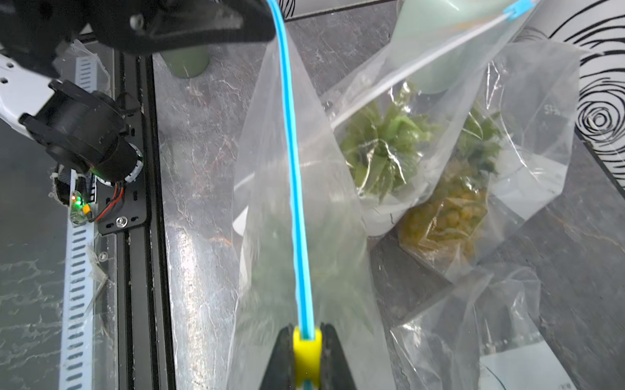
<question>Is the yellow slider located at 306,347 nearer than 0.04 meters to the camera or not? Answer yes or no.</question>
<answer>no</answer>
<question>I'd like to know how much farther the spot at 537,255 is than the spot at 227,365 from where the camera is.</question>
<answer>Around 0.06 meters, I think.</answer>
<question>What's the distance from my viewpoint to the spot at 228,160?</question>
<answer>Its depth is about 0.45 meters.</answer>
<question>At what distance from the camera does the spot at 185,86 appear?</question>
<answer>Depth: 0.50 meters.</answer>
